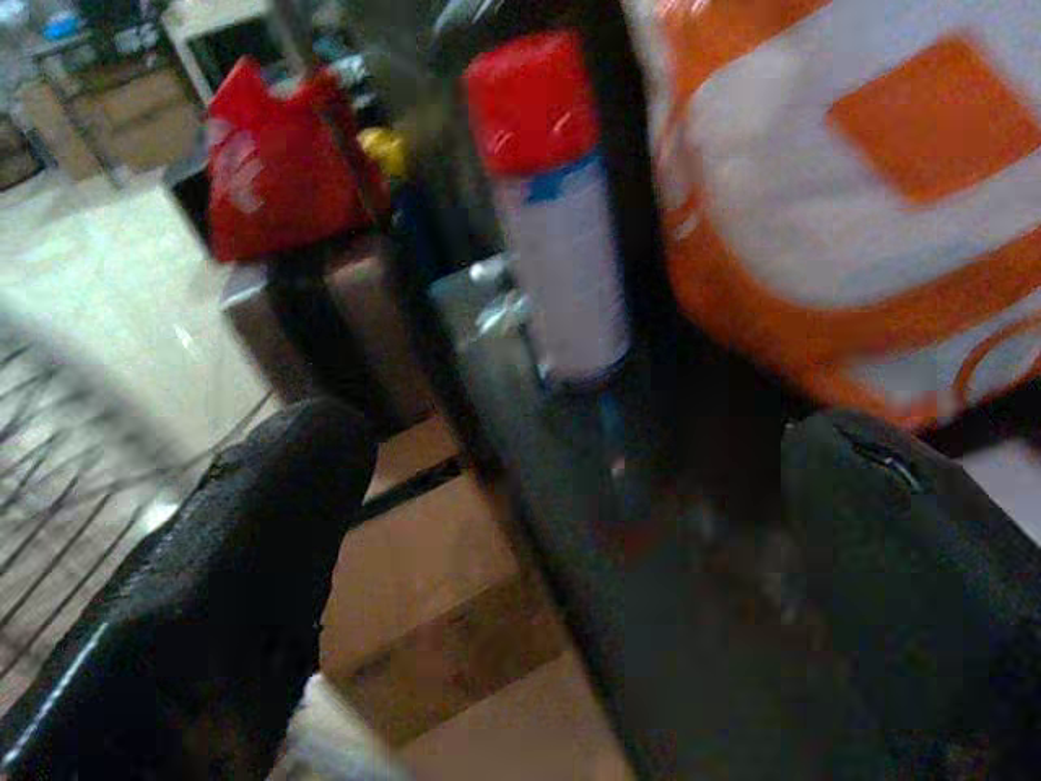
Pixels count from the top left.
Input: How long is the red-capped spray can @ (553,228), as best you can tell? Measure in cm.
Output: 21.1cm
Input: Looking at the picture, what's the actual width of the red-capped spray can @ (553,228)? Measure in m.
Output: 0.065m
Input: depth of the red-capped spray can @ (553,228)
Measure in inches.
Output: 15.2in
